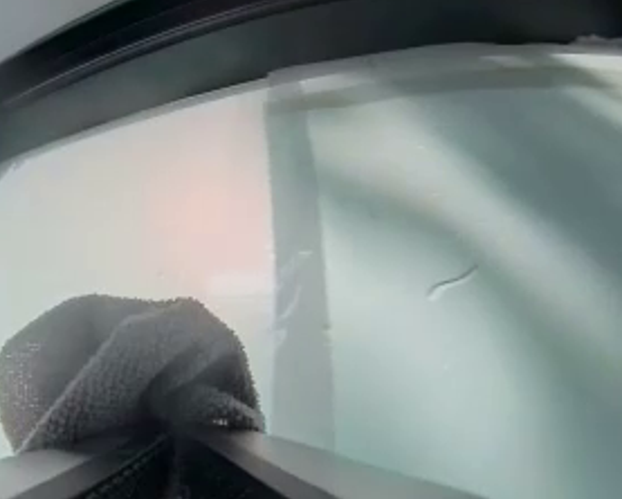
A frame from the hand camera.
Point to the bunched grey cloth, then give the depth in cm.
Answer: column 126, row 367, 8.6 cm
